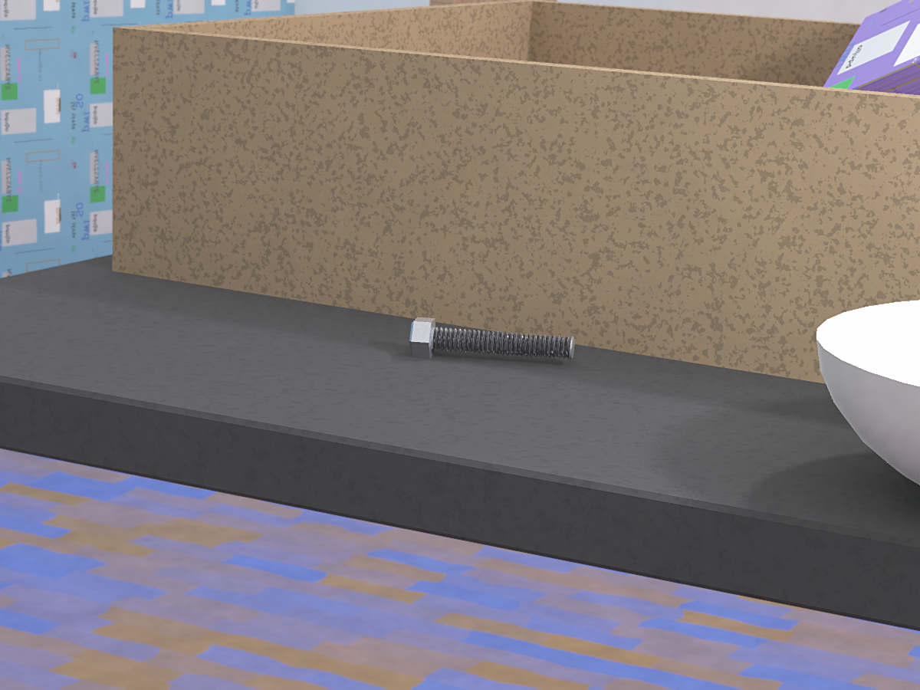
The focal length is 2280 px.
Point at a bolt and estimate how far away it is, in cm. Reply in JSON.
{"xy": [484, 342], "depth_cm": 95.3}
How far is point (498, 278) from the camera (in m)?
1.011
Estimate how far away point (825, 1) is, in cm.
409.6
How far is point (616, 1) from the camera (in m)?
4.406
